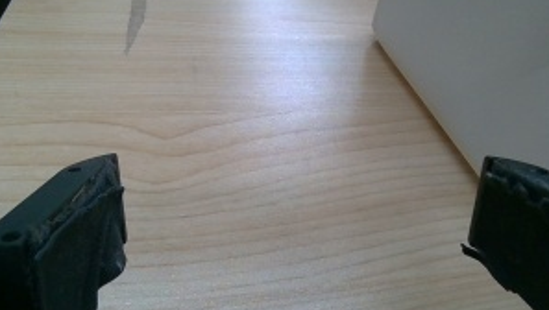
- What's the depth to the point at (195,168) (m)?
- It's about 0.156 m away.
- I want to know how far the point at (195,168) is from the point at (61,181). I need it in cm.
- Somewhere around 8.1 cm.
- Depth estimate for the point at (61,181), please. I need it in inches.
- Somewhere near 3.0 in.
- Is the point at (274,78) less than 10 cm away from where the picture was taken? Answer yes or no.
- no
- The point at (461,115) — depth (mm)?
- That's 176 mm.
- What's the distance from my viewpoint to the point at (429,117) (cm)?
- Estimated at 20.2 cm.
